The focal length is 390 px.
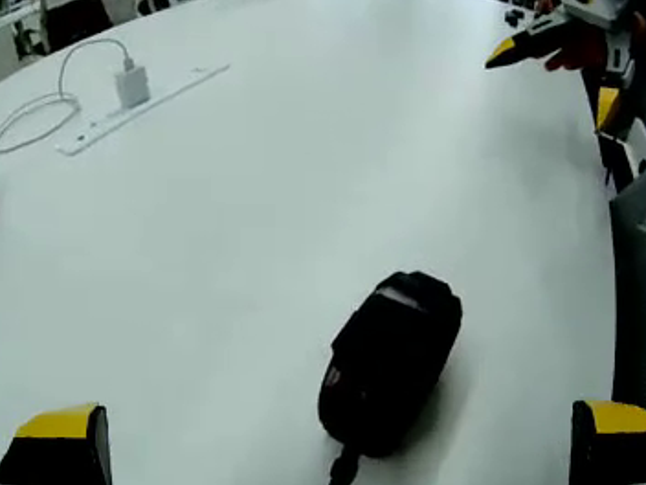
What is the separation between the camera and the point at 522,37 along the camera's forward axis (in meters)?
0.360

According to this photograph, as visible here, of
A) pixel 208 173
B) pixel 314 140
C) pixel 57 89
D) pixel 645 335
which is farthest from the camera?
pixel 57 89

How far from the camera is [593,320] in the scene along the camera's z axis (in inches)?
9.96

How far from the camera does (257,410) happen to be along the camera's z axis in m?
0.211

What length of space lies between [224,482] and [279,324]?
0.110 meters

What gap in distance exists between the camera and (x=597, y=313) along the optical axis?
25.8 cm

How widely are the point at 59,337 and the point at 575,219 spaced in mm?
472

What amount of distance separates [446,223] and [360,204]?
0.078 meters

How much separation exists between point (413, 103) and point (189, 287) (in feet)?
1.289

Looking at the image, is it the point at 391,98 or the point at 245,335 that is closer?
the point at 245,335

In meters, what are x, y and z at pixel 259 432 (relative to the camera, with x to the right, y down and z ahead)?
(-0.037, 0.107, 0.202)

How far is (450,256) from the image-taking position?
0.990ft

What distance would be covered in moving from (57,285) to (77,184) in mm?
140

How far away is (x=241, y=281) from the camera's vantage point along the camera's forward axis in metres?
0.278

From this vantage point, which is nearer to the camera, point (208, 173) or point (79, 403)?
point (79, 403)

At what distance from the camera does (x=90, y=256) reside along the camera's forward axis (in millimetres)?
287

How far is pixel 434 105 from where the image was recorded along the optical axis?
0.507 metres

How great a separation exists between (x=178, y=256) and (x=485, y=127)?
1.329ft

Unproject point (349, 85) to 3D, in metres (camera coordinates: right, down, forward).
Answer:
(0.036, -0.231, 0.543)

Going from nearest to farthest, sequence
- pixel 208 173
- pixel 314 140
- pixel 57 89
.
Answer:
pixel 208 173, pixel 314 140, pixel 57 89

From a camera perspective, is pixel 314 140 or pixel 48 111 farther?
pixel 48 111

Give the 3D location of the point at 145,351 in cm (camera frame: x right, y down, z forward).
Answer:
(-11.7, 7.2, 23.2)

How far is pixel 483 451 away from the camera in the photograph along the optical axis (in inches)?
7.52
